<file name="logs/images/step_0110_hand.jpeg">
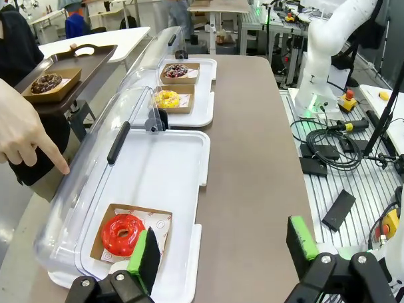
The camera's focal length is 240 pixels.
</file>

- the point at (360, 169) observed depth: 80.5 cm
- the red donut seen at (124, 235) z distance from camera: 42.7 cm
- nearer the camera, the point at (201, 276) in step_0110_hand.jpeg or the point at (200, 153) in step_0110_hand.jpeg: the point at (201, 276) in step_0110_hand.jpeg
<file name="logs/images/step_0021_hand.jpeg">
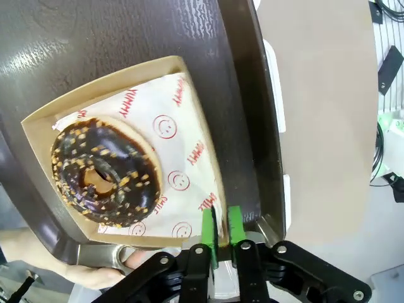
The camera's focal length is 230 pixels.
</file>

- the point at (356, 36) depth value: 35.7 cm
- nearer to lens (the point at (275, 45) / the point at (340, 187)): the point at (275, 45)
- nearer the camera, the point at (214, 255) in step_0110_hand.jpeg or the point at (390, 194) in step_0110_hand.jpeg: the point at (214, 255) in step_0110_hand.jpeg
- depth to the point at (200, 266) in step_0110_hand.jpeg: 42.6 cm
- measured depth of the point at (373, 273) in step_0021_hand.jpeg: 240.2 cm
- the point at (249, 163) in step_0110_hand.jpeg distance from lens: 64.4 cm
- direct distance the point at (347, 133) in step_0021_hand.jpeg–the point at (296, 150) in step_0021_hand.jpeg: 14.5 cm
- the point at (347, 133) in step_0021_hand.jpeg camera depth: 45.6 cm
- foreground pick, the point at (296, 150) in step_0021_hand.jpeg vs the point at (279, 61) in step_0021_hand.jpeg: the point at (279, 61) in step_0021_hand.jpeg
